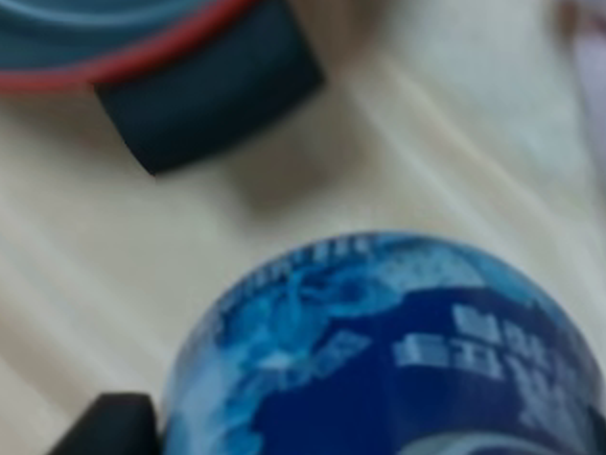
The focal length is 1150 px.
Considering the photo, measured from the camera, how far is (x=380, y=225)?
297 mm

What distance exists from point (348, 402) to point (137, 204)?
0.714 feet

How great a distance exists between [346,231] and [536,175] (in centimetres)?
5.1

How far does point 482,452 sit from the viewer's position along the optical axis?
0.087 metres

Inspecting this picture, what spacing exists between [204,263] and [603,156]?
11.0 centimetres

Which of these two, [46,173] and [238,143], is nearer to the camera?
[238,143]

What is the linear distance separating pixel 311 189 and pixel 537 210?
2.29 inches

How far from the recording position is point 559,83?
28.7 centimetres

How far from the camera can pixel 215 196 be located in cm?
30.0

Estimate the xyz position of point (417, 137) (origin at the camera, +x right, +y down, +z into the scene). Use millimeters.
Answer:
(29, -23, 293)

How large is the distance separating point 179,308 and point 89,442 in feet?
0.689

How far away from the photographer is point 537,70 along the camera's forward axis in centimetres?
28.6

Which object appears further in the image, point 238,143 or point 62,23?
point 62,23

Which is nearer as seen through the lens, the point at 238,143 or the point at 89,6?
the point at 238,143

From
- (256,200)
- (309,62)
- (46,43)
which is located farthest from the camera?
(256,200)

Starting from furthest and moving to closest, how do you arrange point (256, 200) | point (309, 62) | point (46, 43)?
point (256, 200)
point (46, 43)
point (309, 62)

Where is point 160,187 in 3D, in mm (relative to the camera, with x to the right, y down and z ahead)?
(-37, -11, 301)

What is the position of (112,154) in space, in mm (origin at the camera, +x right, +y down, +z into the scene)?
(-49, -19, 301)

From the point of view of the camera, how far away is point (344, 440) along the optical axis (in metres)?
0.087

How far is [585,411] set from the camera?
106 mm

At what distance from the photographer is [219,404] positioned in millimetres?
99

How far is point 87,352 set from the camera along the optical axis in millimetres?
312
